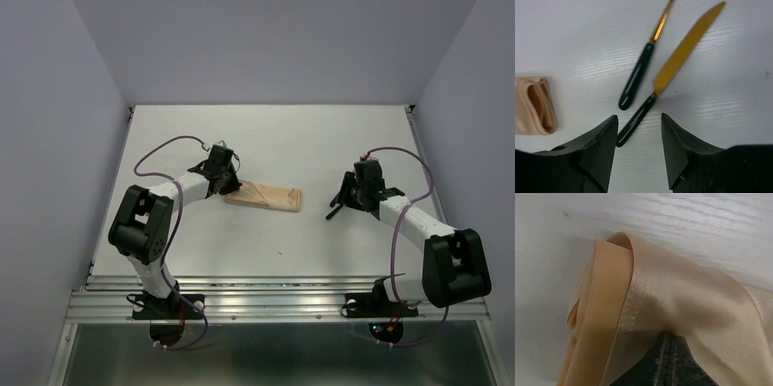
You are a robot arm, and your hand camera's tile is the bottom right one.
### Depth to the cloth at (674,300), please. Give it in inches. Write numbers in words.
Five inches.

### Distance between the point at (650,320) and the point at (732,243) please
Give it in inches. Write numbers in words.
Three inches.

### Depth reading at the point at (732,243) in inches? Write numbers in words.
Seven inches.

